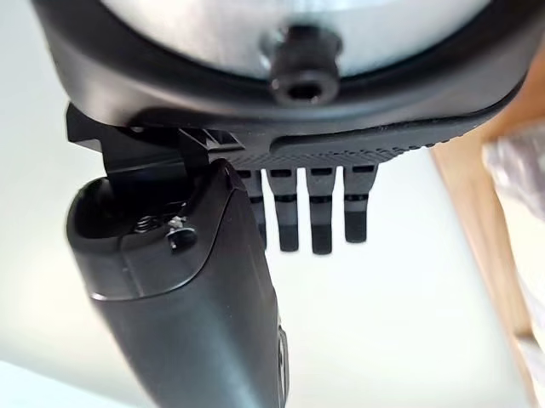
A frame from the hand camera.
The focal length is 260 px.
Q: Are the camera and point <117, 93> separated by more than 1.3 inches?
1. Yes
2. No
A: 1. Yes
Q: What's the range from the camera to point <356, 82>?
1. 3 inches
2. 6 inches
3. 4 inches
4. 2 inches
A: 4. 2 inches
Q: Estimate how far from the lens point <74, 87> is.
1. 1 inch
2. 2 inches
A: 2. 2 inches
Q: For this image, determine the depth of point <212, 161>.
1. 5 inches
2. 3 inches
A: 2. 3 inches
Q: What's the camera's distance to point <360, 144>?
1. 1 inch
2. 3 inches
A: 2. 3 inches
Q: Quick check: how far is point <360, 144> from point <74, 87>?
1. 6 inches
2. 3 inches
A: 2. 3 inches
